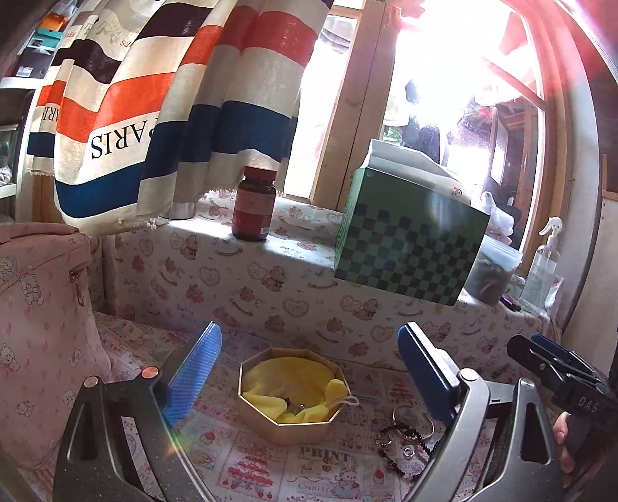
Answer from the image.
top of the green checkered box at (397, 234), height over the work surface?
26.5 cm
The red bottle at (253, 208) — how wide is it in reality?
5.4 cm
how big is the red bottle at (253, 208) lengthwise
10.1 cm
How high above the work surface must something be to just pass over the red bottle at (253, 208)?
23.9 cm
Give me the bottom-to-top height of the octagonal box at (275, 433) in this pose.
3.4 cm
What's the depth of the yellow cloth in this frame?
26.4 cm
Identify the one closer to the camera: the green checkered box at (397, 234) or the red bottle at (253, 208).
the green checkered box
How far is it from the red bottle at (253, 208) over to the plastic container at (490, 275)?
38.9 cm
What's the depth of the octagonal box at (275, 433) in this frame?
17.5 cm
